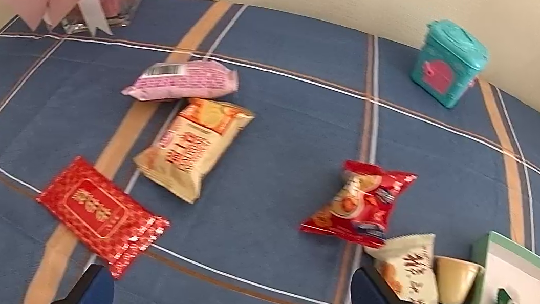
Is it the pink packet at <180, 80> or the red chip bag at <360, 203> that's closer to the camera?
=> The red chip bag
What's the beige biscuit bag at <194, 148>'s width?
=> About 5.0 cm
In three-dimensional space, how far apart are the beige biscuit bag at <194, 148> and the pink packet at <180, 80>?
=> About 7.4 cm
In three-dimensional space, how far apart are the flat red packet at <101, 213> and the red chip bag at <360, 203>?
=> About 19.8 cm
